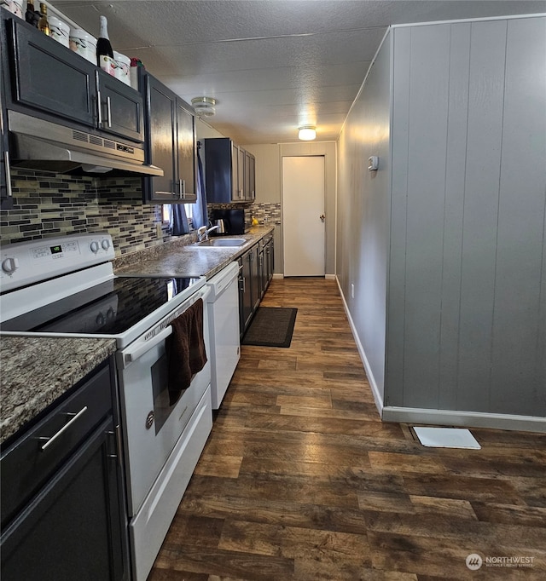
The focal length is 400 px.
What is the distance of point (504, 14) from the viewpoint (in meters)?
1.96

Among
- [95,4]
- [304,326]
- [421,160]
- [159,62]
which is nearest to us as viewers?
[95,4]

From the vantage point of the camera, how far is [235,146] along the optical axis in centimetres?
486

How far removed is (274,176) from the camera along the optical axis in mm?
6508

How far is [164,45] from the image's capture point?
91.7 inches

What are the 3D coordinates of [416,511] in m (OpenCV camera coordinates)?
(0.60, 0.93, 1.69)

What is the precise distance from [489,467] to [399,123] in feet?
5.94

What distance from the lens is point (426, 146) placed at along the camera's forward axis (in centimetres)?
214

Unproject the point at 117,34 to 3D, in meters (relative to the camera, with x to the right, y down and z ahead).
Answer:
(-0.84, -1.38, 2.16)

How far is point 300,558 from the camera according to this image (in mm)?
1477

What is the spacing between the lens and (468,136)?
2104mm

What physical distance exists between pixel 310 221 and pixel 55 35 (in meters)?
5.35

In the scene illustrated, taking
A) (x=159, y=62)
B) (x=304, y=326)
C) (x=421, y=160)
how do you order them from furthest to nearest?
(x=304, y=326) → (x=159, y=62) → (x=421, y=160)

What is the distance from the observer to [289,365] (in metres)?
3.25

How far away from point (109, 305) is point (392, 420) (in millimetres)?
1727

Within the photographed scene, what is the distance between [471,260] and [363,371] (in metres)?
1.26

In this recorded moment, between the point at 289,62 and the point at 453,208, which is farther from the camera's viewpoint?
the point at 289,62

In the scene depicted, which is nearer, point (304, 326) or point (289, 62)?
point (289, 62)

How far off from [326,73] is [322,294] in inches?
125

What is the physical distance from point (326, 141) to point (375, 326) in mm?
4454

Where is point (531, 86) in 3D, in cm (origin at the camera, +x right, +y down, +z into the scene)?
(130, -102, 201)

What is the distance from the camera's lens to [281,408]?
257cm
